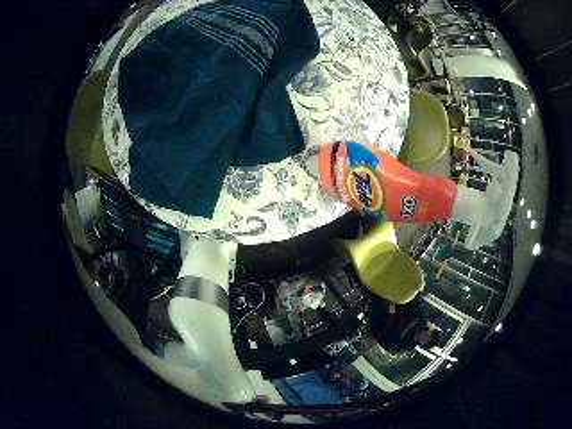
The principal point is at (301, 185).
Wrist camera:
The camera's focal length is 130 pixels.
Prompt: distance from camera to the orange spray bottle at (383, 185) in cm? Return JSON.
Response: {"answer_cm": 13.9}

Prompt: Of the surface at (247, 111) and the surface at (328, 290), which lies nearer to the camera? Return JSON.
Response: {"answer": "surface at (247, 111)"}

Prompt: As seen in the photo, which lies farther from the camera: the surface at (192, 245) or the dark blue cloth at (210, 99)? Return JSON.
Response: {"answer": "surface at (192, 245)"}

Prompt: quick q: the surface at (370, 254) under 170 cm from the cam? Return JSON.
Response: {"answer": true}

